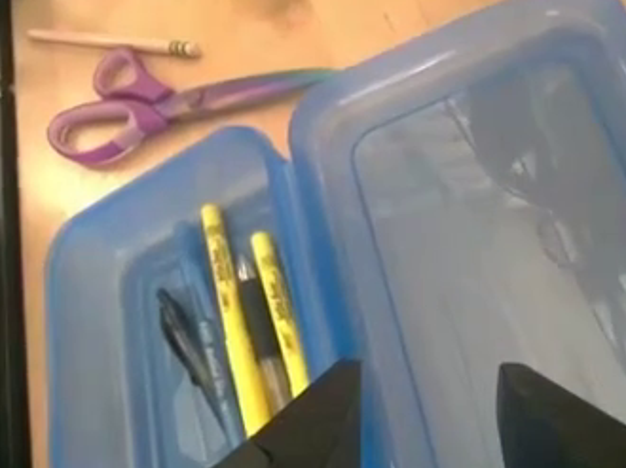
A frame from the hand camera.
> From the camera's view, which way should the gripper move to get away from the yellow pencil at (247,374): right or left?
right
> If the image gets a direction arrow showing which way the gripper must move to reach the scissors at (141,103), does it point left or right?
left
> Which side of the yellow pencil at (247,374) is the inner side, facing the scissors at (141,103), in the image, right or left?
left
